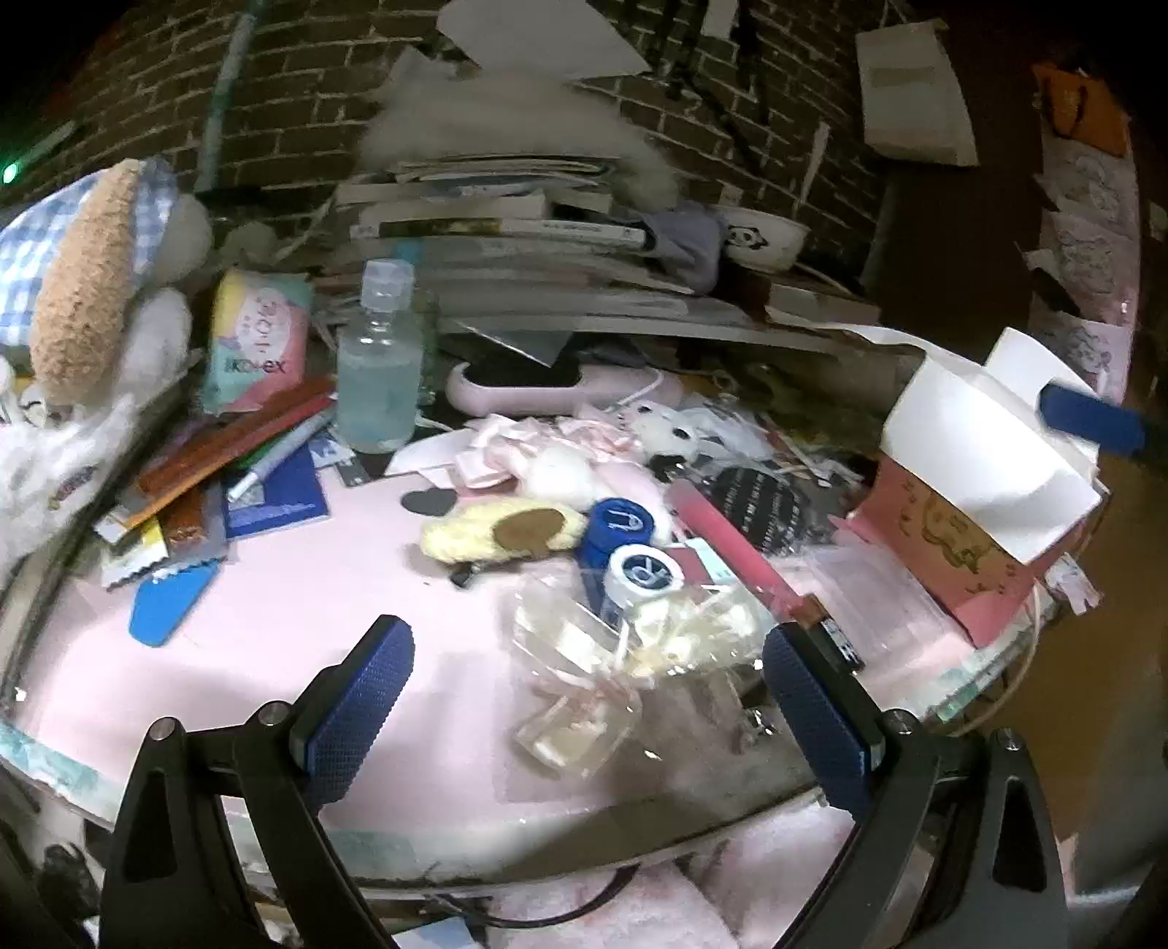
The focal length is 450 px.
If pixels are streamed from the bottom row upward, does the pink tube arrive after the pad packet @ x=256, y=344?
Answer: No
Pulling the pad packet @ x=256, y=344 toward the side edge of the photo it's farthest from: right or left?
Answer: Right
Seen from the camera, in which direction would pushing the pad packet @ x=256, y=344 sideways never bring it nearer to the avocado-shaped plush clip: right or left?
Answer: Left
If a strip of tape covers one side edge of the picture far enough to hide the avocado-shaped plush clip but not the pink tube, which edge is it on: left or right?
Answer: Left
